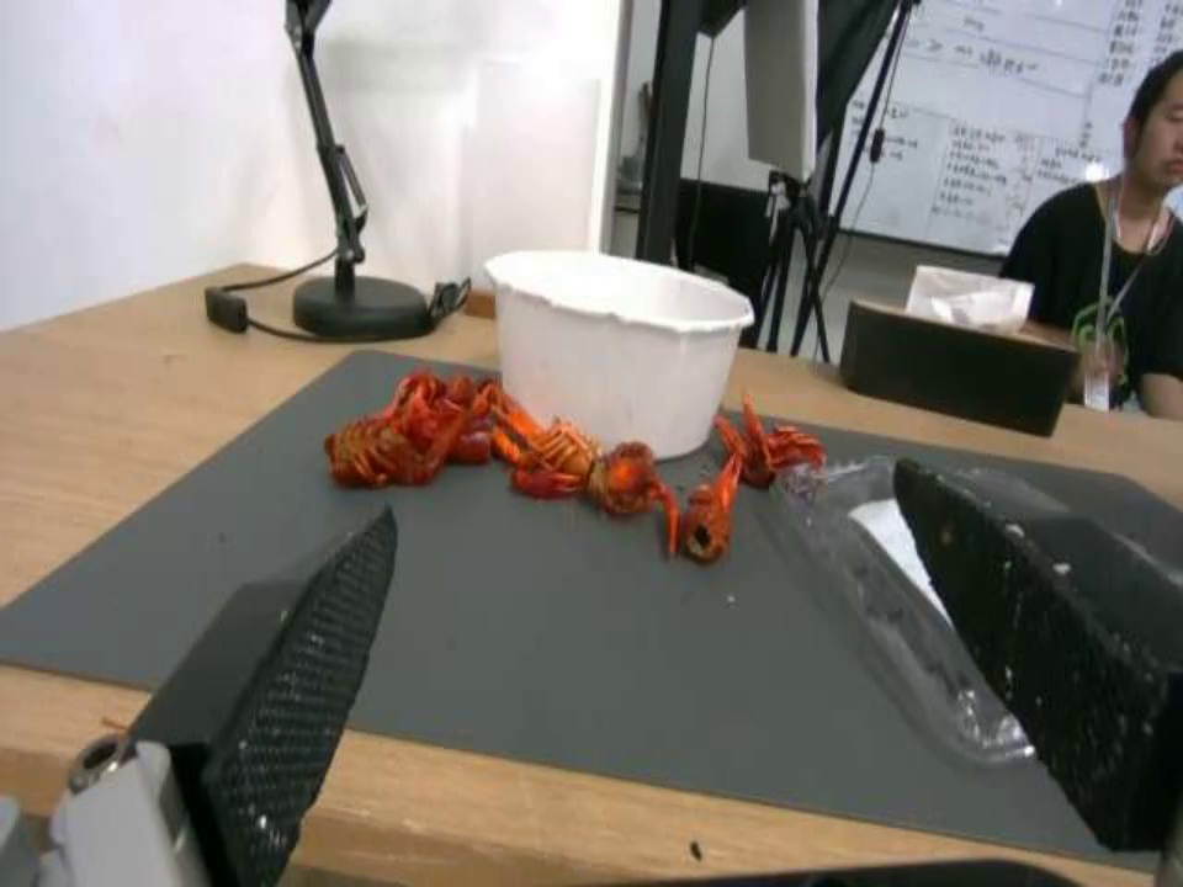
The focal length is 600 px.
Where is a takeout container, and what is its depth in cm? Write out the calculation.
Pixel: (617, 346)
Endpoints: (498, 329), (728, 375)
Apparent size = √((728 − 498)² + (375 − 329)²) = 235 px
Physical size ≈ 18.2 cm
Depth = focal length × physical size ÷ apparent size = 600 × 18.2 ÷ 235 = 46.5 cm
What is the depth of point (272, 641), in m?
0.081
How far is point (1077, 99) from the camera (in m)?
2.260
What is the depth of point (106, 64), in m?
0.775
